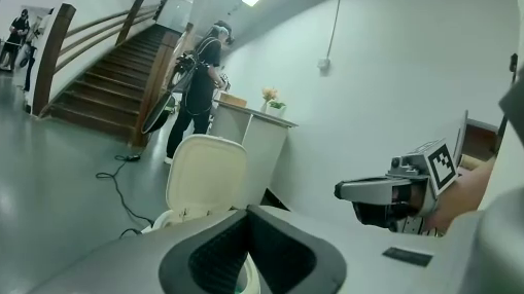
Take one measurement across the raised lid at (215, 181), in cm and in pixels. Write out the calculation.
Real size ≈ 20.9 cm
Endpoints: (169, 176), (243, 185)
Size in the image = √((243 − 169)² + (185 − 176)²) = 75 px
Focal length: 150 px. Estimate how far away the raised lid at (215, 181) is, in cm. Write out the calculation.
Depth = focal length × real size / size in the image = 150 × 20.9 / 75 = 41.8 cm
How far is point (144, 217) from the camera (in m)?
0.75
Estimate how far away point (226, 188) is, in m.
0.43
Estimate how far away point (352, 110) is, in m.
0.99
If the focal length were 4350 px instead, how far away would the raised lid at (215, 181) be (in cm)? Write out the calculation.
Depth = focal length × real size / size in the image = 4350 × 20.9 / 75 = 1212.2 cm
